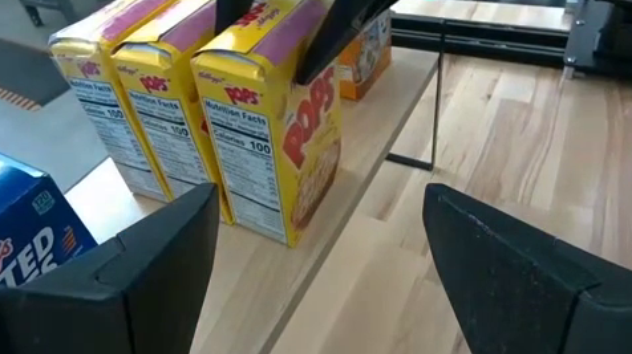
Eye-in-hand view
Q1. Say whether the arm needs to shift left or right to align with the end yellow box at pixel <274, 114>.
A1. That's left.

